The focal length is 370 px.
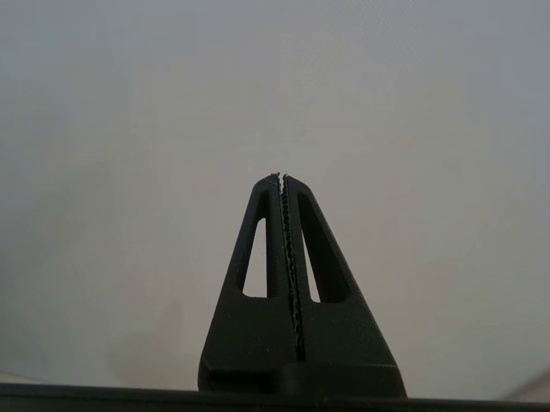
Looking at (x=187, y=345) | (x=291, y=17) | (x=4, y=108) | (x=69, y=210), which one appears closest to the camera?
(x=291, y=17)

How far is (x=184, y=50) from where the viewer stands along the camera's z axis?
0.866 ft

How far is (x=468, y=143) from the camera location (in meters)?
0.290

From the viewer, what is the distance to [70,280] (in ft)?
1.557

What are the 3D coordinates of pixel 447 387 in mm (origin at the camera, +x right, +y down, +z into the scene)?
(243, 257, 539)

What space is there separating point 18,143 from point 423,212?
38.2 centimetres

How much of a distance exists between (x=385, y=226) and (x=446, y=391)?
0.344 m

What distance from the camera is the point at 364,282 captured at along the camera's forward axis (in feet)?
1.341

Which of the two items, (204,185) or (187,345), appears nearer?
(204,185)

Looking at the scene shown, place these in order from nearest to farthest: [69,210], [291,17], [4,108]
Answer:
[291,17], [4,108], [69,210]

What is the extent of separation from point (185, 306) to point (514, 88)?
0.414m

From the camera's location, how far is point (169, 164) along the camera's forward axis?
0.332 m

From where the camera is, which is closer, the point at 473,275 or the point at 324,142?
the point at 324,142

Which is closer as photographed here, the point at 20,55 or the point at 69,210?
the point at 20,55

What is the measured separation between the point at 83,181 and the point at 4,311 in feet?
1.209

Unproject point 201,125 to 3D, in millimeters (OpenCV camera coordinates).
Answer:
(-61, -67, 303)

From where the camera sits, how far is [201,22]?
0.251 m

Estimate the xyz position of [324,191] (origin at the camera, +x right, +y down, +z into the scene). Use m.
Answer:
(0.043, -0.012, 0.334)

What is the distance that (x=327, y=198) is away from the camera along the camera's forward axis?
0.340 meters

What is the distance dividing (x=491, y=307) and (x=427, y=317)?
0.065 m

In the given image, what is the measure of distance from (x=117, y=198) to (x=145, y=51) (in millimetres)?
161

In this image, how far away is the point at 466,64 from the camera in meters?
0.254

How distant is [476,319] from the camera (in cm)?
42.8
